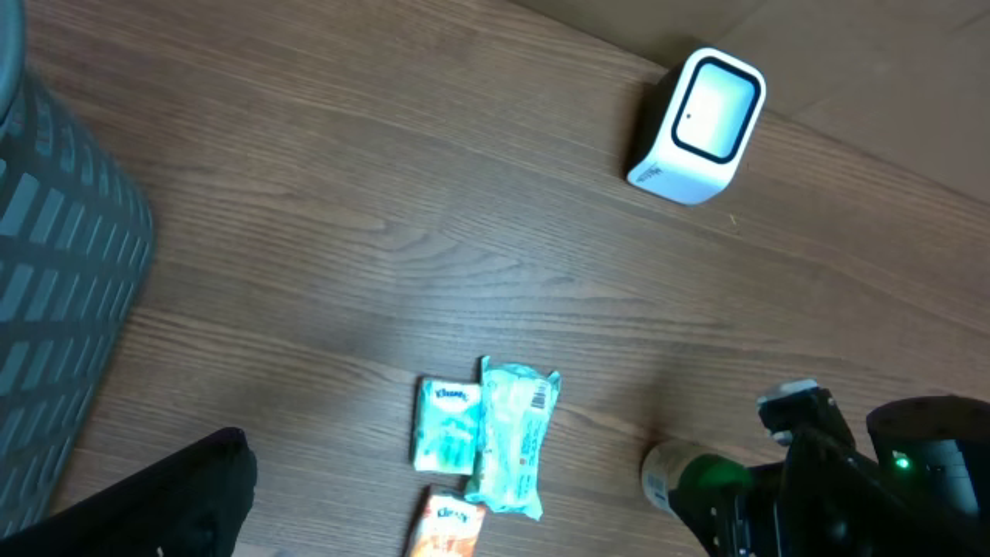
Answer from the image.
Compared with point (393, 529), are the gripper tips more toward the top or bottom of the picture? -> The gripper tips are closer to the top edge than point (393, 529).
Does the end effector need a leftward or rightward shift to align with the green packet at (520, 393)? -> right
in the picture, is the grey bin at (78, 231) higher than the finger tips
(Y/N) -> Y.
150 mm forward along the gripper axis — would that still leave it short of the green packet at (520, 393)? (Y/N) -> Y
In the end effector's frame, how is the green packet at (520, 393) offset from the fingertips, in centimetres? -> It's 2.1 cm to the right, 21.3 cm down and 28.4 cm forward in the gripper's frame.
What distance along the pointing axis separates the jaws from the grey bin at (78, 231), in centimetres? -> Close to 17.8 cm.
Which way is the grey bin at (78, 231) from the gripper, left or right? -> Should be left.
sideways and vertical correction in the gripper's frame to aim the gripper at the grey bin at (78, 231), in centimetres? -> In the gripper's own frame, pointing the fingers straight at the grey bin at (78, 231) calls for a shift of 22.3 cm to the left and 2.1 cm down.
